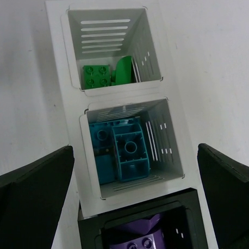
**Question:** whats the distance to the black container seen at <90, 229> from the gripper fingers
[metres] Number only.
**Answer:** 0.076

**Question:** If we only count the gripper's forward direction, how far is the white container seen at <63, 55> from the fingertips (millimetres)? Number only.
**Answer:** 79

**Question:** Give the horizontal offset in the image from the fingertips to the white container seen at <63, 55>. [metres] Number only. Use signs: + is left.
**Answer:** 0.062

